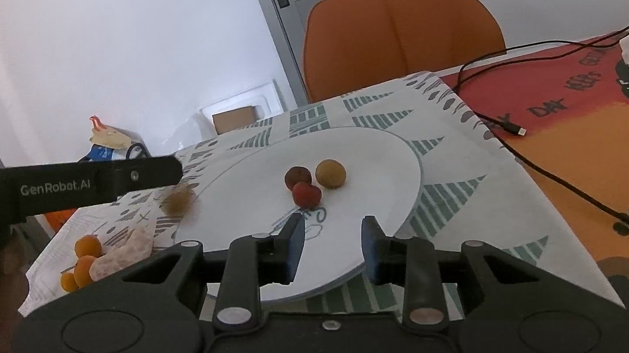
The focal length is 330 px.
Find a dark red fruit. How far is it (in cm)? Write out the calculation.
Location: (296, 175)
Endpoints: (284, 181), (310, 172)
Size in the image = sqrt((310 - 284)**2 + (181 - 172)**2) = 28 px
Real size ~ 2.5 cm
Distance = focal length * real size / size in the image = 330 * 2.5 / 28 = 29.5 cm
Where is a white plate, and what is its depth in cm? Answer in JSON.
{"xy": [250, 199], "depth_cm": 30.4}
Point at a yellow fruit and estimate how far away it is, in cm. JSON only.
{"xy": [89, 244], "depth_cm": 29.9}
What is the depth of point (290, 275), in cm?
9.4
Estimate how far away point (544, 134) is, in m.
0.27
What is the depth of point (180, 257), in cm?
7.9
